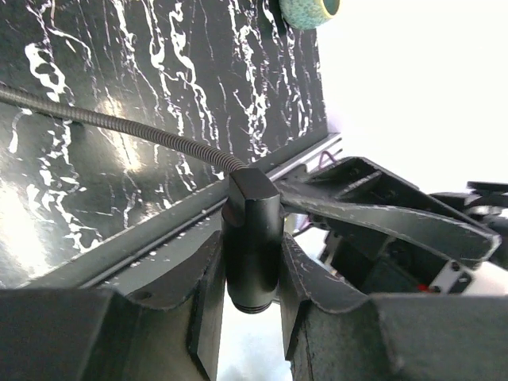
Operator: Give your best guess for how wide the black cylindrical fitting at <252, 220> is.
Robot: Roughly 2.3 centimetres
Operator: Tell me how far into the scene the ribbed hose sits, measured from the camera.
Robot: Roughly 26.4 centimetres
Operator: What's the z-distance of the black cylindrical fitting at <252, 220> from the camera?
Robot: Roughly 11.4 centimetres
